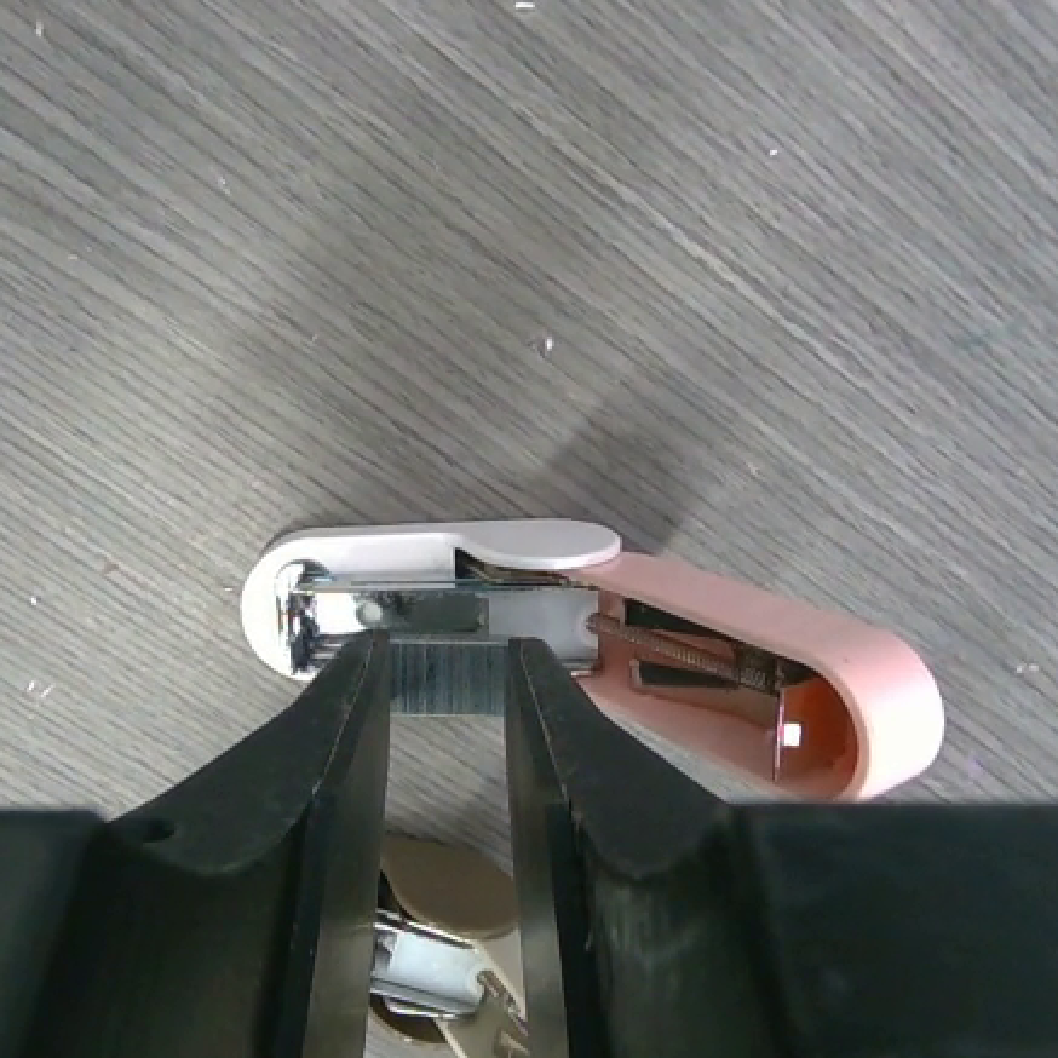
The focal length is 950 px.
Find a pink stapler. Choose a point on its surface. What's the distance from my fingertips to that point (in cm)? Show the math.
Where the fingertips would meet: pixel (447, 658), depth ~ 14.9 cm
Pink stapler: pixel (778, 688), depth ~ 13.1 cm
Forward = object depth - fingertip depth = 13.1 - 14.9 = -1.8 cm
Right of the fingertips ~ 4.6 cm
Down from the fingertips ~ 0.2 cm
Total distance = sqrt(forward**2 + right**2 + down**2) = sqrt((-1.8)**2 + 4.6**2 + 0.2**2) = 4.9 cm
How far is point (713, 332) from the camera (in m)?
0.169
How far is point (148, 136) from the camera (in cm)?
15.5
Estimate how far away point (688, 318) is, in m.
0.168
